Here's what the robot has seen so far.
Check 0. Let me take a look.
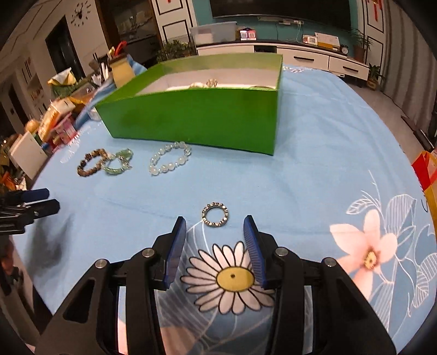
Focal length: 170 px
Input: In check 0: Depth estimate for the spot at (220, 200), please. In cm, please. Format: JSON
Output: {"result_cm": 15}
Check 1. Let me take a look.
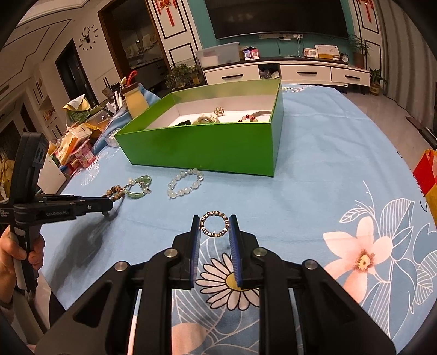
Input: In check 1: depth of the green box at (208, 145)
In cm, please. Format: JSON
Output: {"result_cm": 20}
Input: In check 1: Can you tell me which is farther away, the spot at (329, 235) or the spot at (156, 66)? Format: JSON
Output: {"result": "spot at (156, 66)"}
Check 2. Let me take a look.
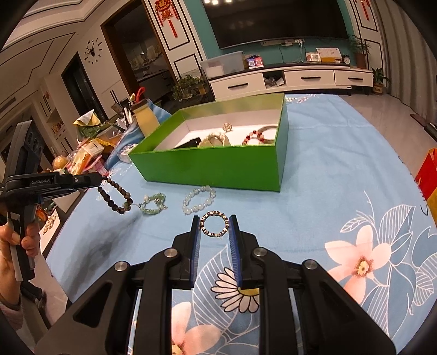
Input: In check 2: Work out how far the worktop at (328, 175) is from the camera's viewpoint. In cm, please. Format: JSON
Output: {"result_cm": 20}
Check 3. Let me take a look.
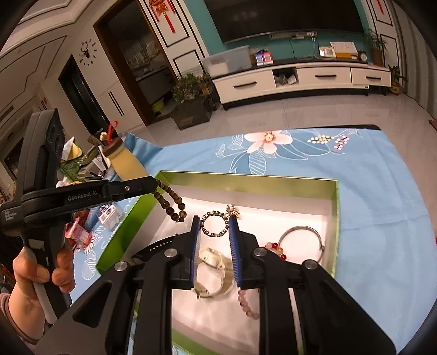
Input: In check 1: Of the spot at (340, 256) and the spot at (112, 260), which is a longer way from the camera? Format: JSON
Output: {"result": "spot at (112, 260)"}
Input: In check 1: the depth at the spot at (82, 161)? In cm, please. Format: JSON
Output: {"result_cm": 38}
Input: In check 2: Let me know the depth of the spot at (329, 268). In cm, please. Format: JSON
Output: {"result_cm": 12}
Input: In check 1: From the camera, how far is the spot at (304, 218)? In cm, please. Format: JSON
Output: {"result_cm": 15}
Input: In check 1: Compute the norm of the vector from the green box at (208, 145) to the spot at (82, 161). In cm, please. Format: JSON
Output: {"result_cm": 42}
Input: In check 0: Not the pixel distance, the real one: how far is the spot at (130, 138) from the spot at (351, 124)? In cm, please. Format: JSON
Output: {"result_cm": 35}
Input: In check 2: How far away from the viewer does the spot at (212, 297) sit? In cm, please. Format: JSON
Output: {"result_cm": 14}
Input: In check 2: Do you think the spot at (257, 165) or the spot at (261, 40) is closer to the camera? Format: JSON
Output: {"result": "spot at (257, 165)"}
